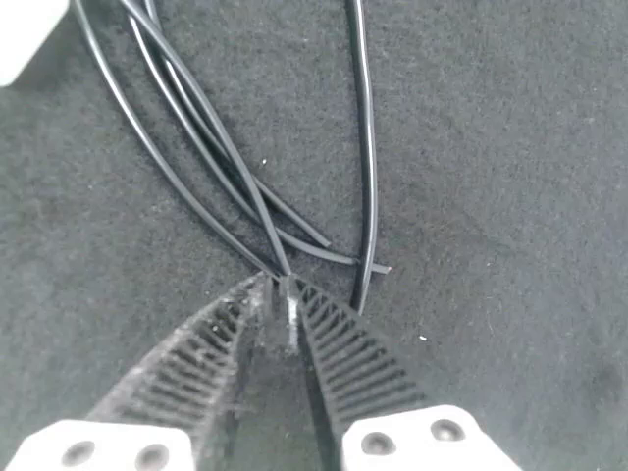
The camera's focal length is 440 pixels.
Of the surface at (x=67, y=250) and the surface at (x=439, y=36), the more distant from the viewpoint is the surface at (x=439, y=36).
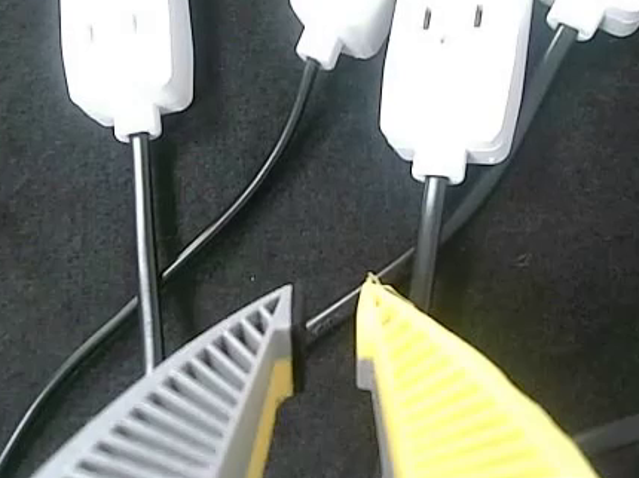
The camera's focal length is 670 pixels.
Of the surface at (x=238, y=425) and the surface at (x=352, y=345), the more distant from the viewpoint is the surface at (x=352, y=345).
